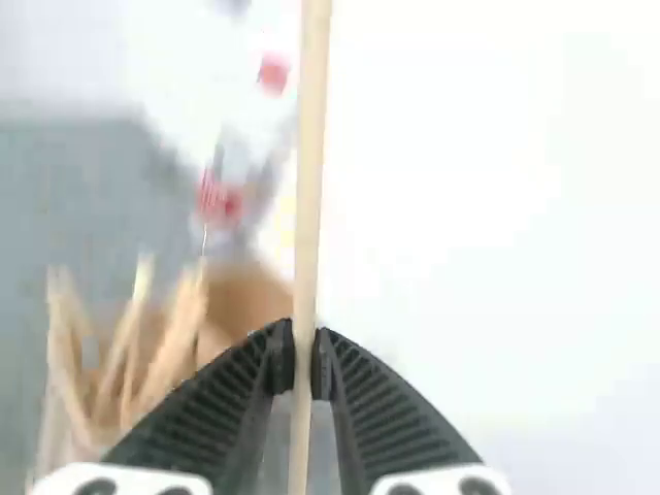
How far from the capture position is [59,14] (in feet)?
2.416

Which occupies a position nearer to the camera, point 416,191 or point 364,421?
point 364,421

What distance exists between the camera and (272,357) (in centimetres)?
11.3

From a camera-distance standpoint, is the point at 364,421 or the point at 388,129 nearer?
the point at 364,421

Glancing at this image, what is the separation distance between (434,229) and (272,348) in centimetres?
36.8

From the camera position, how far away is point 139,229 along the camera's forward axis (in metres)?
0.572

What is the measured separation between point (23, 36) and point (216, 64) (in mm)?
446

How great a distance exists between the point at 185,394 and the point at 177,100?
0.612 metres

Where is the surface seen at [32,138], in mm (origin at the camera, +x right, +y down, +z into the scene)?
(-387, -138, 622)

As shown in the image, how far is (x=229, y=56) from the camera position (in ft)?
1.859

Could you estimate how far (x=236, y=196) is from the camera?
605 mm

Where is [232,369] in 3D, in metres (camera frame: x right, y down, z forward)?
(-0.021, 0.028, 0.104)

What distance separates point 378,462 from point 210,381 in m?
0.039

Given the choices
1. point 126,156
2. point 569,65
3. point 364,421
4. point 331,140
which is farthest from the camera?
point 126,156

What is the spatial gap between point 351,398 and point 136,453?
42 millimetres

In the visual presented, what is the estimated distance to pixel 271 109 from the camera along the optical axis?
1.805 ft

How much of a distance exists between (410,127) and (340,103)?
84 mm

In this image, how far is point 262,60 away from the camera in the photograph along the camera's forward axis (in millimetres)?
543

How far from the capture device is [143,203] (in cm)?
60.7

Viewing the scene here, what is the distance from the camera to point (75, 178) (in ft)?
1.948

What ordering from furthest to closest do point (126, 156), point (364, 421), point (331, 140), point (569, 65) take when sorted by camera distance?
1. point (126, 156)
2. point (331, 140)
3. point (569, 65)
4. point (364, 421)

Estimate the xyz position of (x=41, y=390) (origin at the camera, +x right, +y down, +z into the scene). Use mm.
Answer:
(-233, 121, 386)
